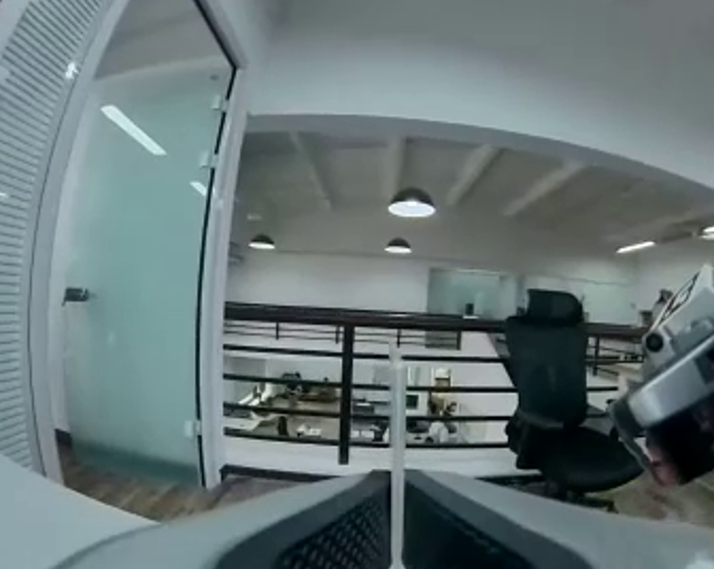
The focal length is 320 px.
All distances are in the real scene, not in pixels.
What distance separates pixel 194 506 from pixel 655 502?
8.456 feet

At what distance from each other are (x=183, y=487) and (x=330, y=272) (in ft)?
15.024

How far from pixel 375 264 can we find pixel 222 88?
4422 mm

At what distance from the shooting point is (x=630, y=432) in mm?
149

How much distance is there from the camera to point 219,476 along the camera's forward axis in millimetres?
1606

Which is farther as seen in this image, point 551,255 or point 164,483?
point 551,255

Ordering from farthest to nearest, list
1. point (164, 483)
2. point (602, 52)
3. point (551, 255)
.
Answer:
point (551, 255) → point (602, 52) → point (164, 483)

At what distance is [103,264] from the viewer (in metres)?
1.573

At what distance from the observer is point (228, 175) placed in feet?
5.520

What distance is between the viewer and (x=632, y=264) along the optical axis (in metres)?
5.468

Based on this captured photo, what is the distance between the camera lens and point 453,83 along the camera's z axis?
180.1 cm

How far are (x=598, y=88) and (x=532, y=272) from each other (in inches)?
174.81

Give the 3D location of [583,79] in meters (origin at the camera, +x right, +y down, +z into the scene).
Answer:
(1.533, -1.502, 1.753)

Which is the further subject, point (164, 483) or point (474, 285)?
point (474, 285)

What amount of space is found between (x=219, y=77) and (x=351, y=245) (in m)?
4.276

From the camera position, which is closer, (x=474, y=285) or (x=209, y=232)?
(x=209, y=232)

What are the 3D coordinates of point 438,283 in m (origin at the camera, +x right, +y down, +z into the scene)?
(1.537, -0.033, 5.938)

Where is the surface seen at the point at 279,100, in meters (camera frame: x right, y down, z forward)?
(-0.486, -1.115, 1.839)

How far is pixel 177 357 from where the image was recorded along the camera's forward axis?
155.1 cm

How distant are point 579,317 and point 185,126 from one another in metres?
2.333

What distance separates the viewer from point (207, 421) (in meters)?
1.555

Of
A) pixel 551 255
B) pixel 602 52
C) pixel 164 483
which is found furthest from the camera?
pixel 551 255

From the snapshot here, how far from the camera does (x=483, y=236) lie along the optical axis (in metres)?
5.775
